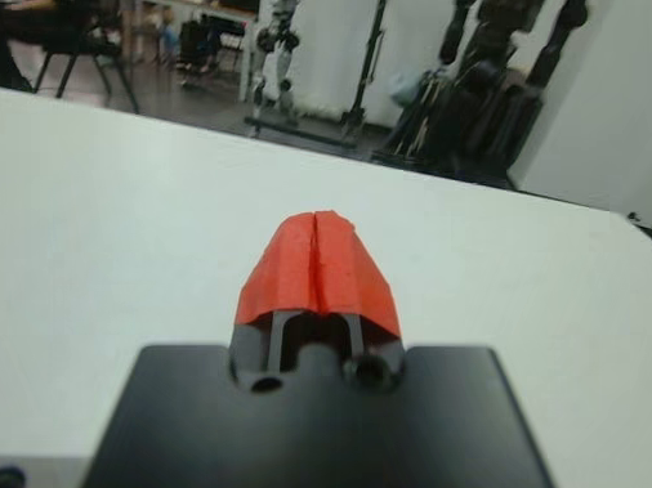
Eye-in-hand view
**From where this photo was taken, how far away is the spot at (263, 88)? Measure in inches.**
Roughly 127.4 in

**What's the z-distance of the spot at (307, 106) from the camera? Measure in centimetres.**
Roughly 348.3 cm

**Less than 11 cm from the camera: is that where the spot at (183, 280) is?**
No

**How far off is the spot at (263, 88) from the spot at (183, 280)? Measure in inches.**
Roughly 128.6 in

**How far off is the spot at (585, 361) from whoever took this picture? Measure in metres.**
Roughly 0.298 m

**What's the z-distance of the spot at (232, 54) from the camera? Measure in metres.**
Roughly 4.198 m

